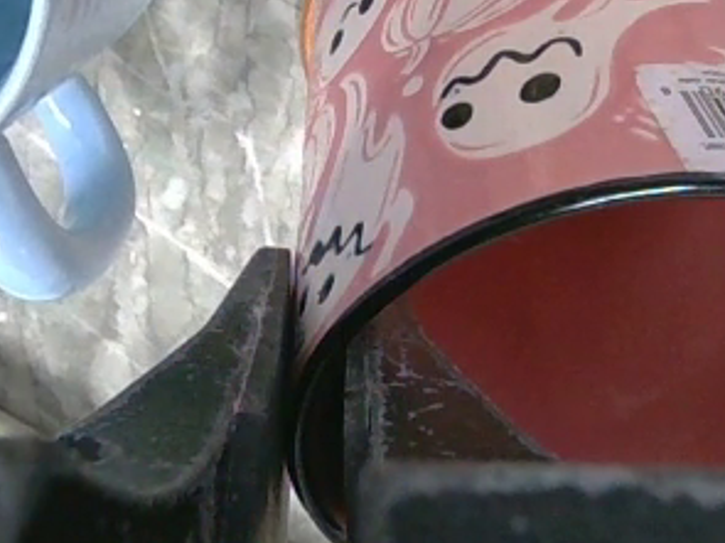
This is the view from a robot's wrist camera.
distance camera to the surface at (183, 212): 27.3 centimeters
the surface at (495, 38) or the surface at (124, 72) farther away: the surface at (124, 72)
camera range to the surface at (237, 3): 24.3 centimeters
the surface at (175, 178) depth: 26.8 centimeters
